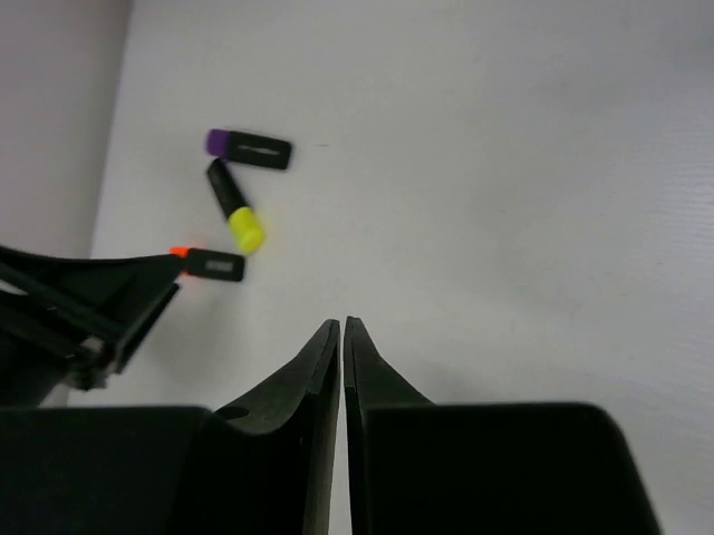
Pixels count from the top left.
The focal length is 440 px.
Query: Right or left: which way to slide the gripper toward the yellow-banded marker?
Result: left
